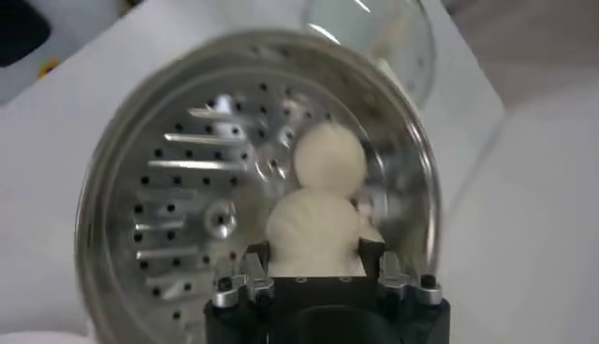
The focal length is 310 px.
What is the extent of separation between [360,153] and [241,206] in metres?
0.128

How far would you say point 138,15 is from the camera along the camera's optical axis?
41.5 centimetres

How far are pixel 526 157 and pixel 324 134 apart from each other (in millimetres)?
493

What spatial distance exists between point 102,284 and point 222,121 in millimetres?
159

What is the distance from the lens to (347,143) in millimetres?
301

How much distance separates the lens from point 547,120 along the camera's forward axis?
0.617m

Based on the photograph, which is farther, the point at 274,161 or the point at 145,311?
the point at 274,161

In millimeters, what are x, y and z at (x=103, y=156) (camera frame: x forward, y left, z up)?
(185, 120, 11)

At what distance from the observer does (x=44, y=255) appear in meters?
0.342

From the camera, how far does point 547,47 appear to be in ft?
2.608

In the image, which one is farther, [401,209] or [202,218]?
[401,209]

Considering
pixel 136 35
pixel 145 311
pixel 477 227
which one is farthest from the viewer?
pixel 477 227

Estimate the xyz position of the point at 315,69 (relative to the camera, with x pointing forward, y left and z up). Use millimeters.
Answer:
(306, -13, 105)

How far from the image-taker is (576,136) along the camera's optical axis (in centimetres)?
54.8

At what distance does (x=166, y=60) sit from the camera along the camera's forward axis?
42.0 cm

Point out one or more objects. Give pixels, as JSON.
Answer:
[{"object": "baozi", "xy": [315, 232]}]

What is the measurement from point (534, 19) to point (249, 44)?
1096 millimetres

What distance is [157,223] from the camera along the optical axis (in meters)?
0.258
